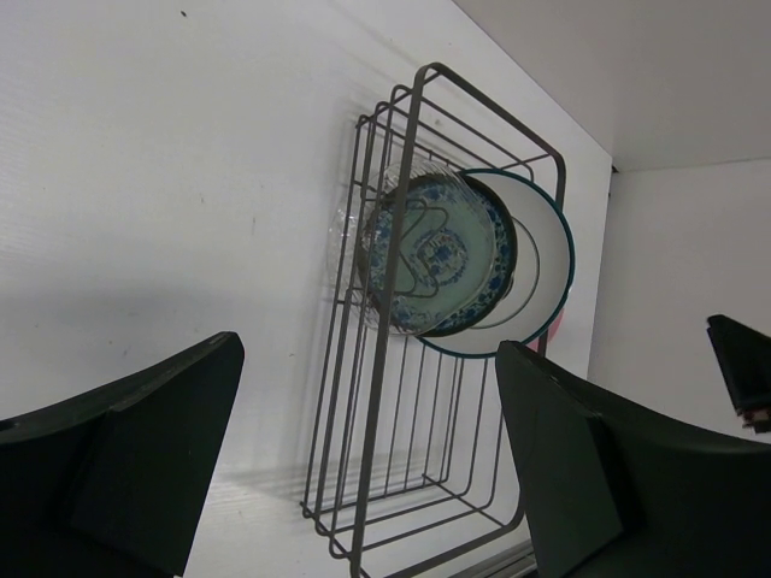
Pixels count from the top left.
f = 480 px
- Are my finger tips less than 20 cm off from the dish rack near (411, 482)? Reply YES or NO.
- NO
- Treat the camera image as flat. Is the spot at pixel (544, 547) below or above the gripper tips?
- below
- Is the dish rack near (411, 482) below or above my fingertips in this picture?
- below
